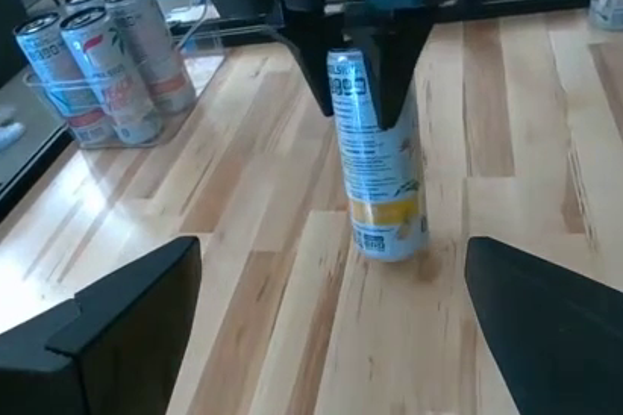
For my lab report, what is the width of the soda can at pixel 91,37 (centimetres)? about 5.1 cm
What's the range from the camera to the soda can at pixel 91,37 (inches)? about 20.5 in
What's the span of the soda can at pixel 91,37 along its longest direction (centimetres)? about 16.3 cm
